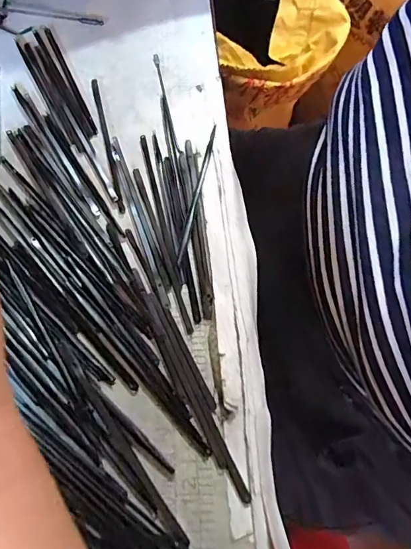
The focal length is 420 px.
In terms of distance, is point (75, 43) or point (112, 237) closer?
point (112, 237)

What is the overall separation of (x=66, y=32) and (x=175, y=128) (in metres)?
0.116

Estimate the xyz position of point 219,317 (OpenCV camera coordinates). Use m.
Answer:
(0.006, 0.021, 0.228)

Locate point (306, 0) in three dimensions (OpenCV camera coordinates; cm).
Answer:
(16.7, -44.6, 64.8)

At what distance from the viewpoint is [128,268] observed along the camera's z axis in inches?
9.10

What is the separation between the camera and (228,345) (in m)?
0.223

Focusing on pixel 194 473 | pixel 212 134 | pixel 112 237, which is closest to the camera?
pixel 194 473

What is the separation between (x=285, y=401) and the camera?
52.7 cm

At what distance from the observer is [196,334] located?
0.749ft

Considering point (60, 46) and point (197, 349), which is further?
point (60, 46)

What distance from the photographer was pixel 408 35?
208mm

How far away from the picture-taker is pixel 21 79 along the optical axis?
0.257 m

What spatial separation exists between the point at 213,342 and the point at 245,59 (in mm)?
507

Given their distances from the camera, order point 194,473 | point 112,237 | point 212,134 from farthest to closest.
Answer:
point 212,134, point 112,237, point 194,473

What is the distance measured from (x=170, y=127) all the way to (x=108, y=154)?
4.4 centimetres

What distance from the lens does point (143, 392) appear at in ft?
0.711

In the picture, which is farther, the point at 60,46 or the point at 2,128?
the point at 60,46

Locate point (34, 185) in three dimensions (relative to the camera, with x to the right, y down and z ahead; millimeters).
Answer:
(-102, -52, 238)

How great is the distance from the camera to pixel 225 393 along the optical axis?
21.6 centimetres

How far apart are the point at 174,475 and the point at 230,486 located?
0.084ft

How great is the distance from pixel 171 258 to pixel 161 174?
2.12 inches

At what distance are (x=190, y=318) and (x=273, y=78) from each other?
1.602 feet

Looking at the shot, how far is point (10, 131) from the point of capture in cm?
24.4
